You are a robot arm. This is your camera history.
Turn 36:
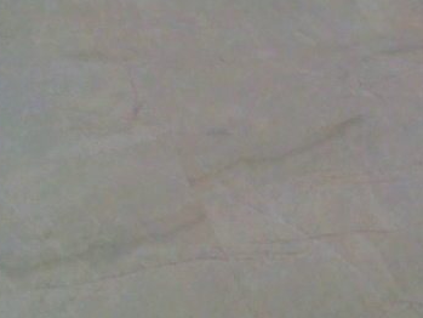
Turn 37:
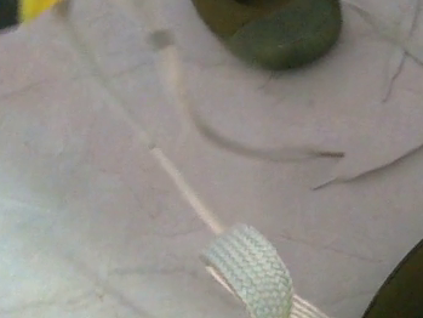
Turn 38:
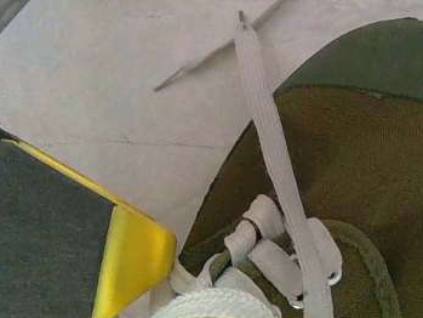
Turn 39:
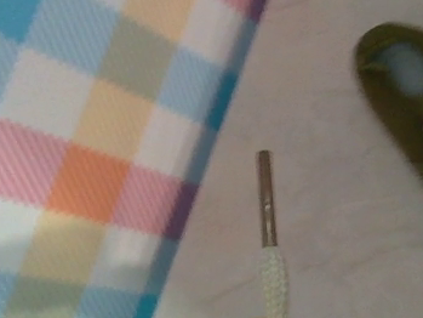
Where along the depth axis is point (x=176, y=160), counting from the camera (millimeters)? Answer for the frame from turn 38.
247 millimeters.
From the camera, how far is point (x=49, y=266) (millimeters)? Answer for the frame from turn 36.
217 millimeters.
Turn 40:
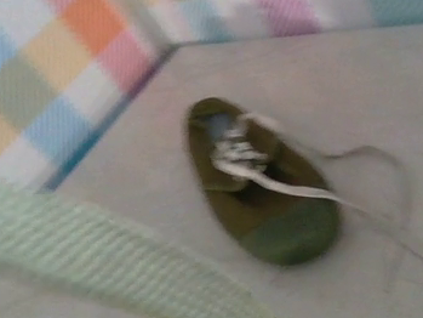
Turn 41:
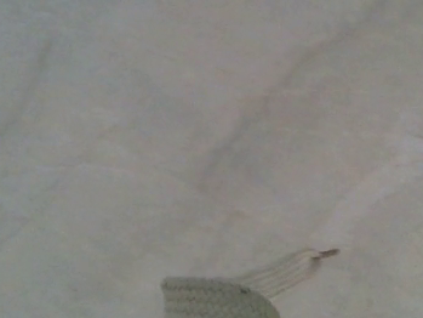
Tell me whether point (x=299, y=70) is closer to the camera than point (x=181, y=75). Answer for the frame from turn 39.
Yes.
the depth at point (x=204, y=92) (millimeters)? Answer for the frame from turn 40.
701 millimeters.
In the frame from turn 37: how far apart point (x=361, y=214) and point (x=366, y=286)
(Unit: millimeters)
45 millimeters.
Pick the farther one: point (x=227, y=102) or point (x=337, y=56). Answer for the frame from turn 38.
Point (x=227, y=102).
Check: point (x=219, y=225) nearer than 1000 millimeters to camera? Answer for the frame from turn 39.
Yes.
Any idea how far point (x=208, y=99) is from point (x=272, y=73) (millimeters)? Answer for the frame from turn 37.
57 millimeters.
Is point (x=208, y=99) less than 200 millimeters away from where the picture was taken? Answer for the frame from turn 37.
No.
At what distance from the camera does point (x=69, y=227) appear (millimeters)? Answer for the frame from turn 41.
255 millimeters.
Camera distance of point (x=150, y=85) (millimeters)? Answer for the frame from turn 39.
657 millimeters.
